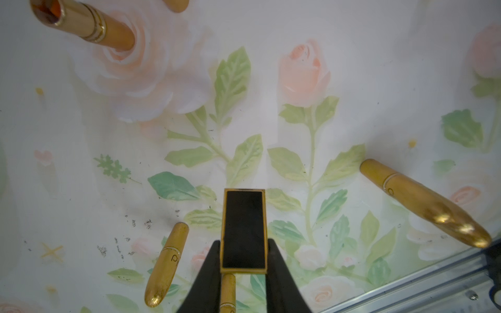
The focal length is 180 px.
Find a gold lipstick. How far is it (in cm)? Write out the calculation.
Position in the image: (432, 206)
Opposite edges: (418, 215), (433, 191)
Apparent size = √((433 − 418)² + (215 − 191)²) = 28 px
Actual size ≈ 1.9 cm
Depth = focal length × actual size / apparent size = 180 × 1.9 / 28 = 12.2 cm
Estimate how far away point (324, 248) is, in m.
0.216
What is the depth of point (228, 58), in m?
0.148
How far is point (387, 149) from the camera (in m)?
0.177
